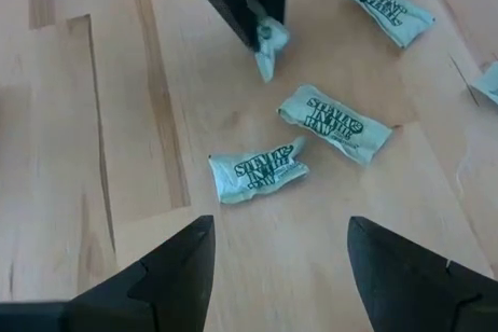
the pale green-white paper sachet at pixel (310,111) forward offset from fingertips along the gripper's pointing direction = 0.090 metres.
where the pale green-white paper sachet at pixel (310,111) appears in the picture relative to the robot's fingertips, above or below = Above.
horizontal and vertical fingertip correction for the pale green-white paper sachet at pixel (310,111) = Right: 0.022 metres and up: 0.021 metres.
